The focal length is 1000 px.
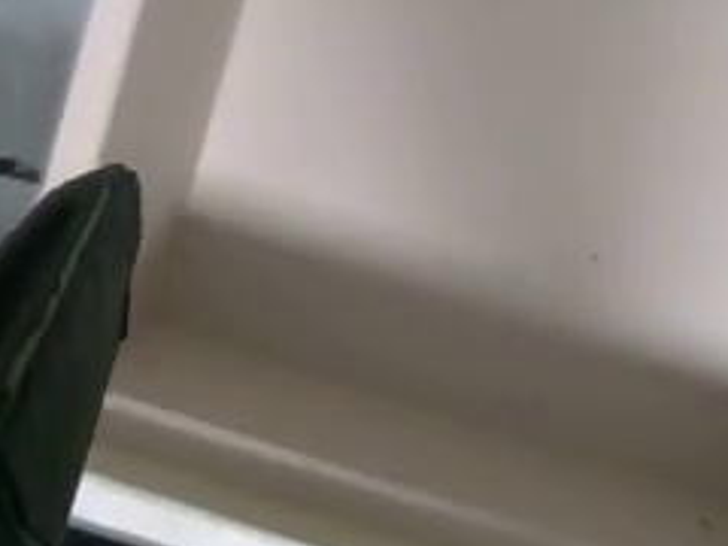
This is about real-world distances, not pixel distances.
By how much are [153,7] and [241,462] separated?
0.177 m

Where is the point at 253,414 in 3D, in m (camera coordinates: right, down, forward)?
(-0.044, 0.057, 0.411)

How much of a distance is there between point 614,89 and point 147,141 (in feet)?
0.748

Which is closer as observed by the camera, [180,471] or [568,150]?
[180,471]

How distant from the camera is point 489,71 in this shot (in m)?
0.497

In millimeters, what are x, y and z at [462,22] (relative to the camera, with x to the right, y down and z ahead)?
(50, -126, 494)

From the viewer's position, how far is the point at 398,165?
508 millimetres

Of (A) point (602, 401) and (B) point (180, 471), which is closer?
(B) point (180, 471)

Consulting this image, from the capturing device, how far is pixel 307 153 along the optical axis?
20.16 inches

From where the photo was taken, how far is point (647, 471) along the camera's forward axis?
507mm

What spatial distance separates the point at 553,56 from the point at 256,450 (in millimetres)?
251

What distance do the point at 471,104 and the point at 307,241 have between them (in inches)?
4.31

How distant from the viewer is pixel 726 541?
0.428 metres

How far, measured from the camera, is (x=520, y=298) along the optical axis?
0.508 metres

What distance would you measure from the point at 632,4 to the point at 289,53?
17.4cm

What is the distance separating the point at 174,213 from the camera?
512 mm

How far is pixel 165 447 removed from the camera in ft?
1.209

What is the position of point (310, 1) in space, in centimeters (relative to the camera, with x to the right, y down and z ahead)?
(-2.6, -13.6, 49.8)

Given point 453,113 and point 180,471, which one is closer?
point 180,471

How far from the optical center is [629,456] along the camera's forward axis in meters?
0.509

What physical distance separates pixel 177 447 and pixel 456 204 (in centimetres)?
20.4
